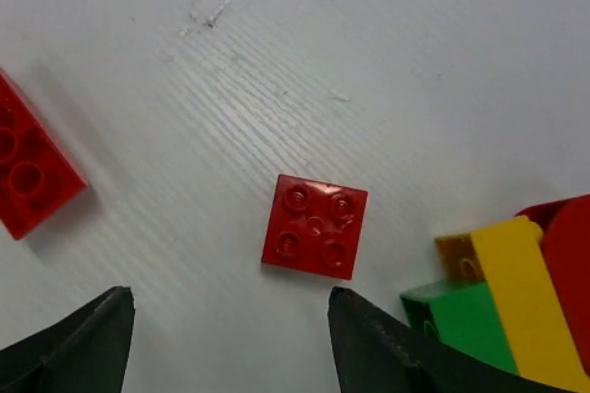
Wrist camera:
Which way should the end effector shift to line up with the yellow brick at 501,253, left or right?
Answer:
Right
How far is the green brick at 451,311 from the end effector fingertips?
Answer:
Approximately 2.7 inches
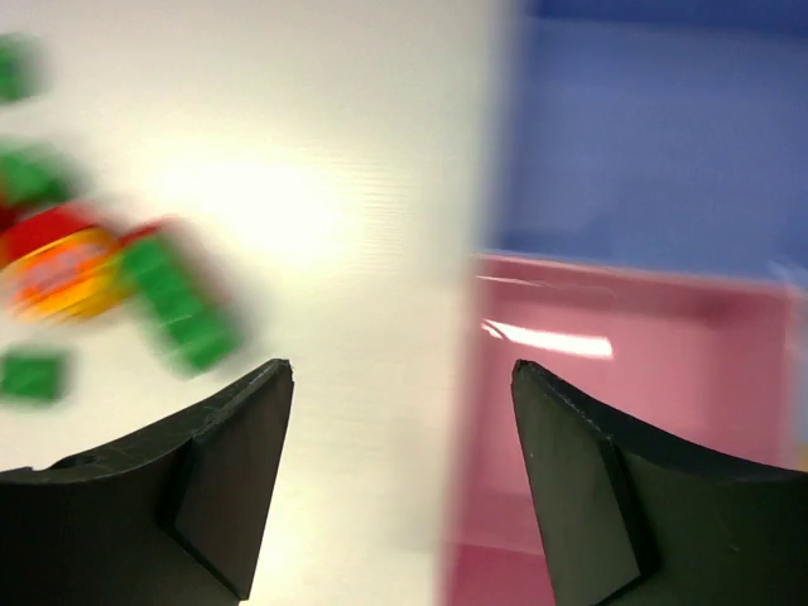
Which way should the end effector shift to line up with the small orange lego, left or right?
Answer:
Left
How far is the square four-studded green brick at 32,373 from the end effector fingertips?
Answer:
Approximately 10.5 inches
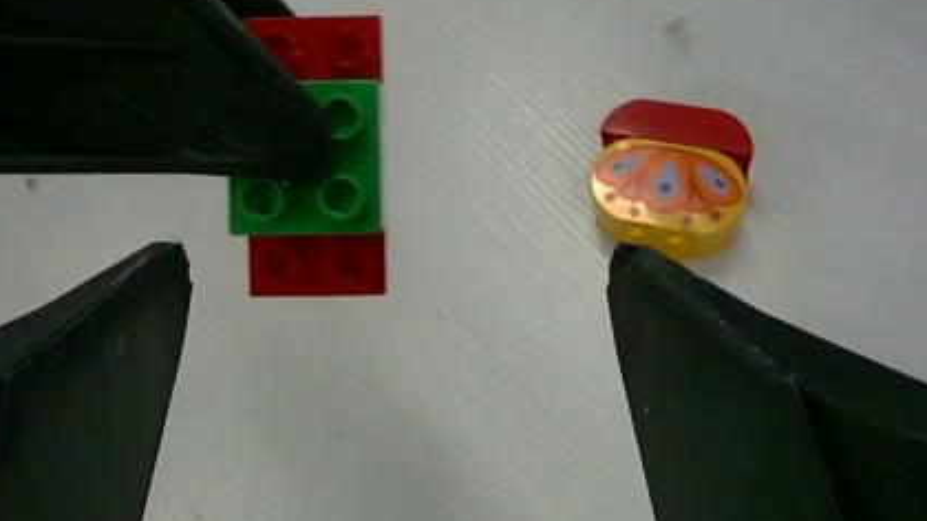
Which way should the end effector shift to line up with the red lego brick at 292,266, left or right?
Answer:
Left
How far is the green studded plastic brick at 341,204 from the end effector fingertips?
Answer:
Approximately 1.1 inches
